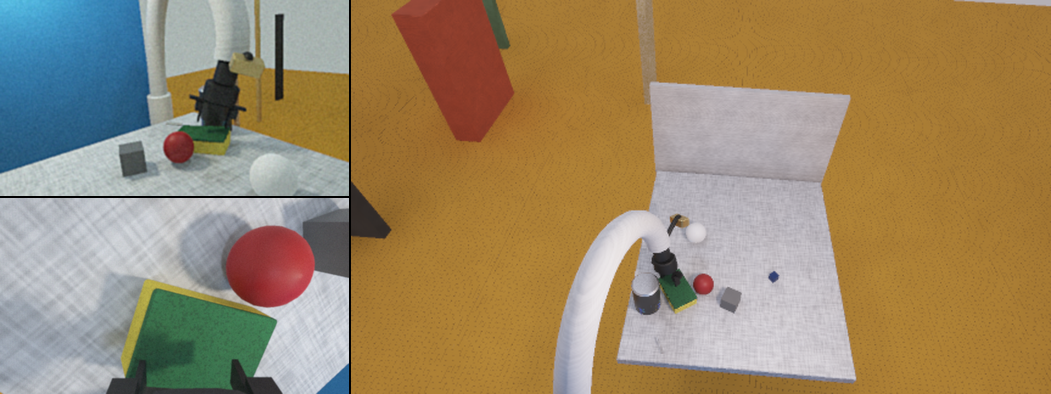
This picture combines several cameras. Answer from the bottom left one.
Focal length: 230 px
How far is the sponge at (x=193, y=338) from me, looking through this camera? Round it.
Looks like 16 cm.
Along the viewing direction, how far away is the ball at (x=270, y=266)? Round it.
I'd say 14 cm.
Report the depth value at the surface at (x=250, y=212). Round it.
About 19 cm.
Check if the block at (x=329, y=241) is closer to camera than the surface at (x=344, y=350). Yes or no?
yes
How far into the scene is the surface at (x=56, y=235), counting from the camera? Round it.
15 cm.
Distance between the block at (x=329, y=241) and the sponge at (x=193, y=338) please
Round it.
About 14 cm.
